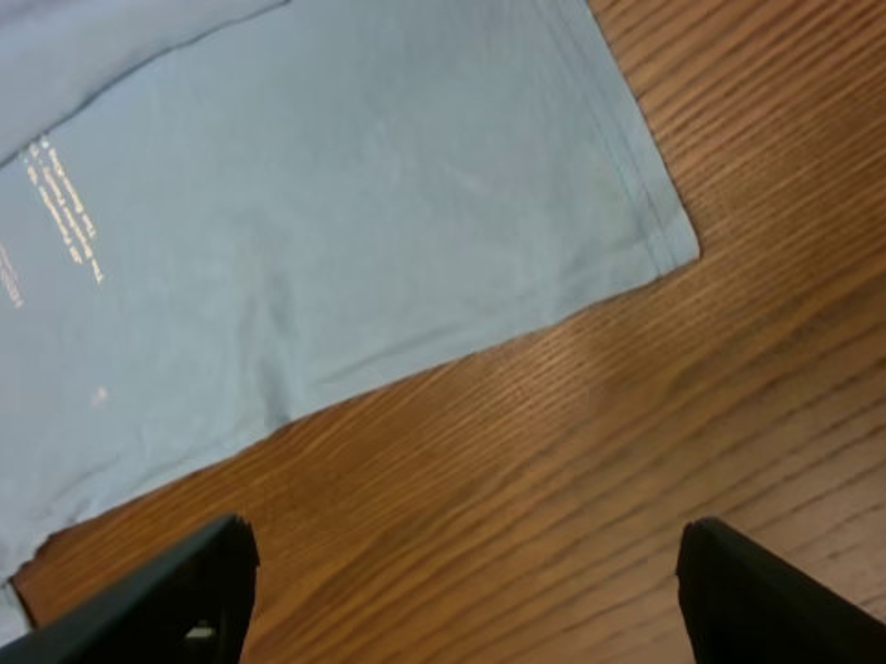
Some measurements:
Where does the T-shirt at (362, 187) sit, left or right, with respect to the gripper?
left
wrist camera vertical offset from the tool axis to the T-shirt at (362, 187)
A rough figure will do.
up by 2cm
how far forward must the claw go to be level with the T-shirt at (362, 187)
A rough figure will do.
18cm
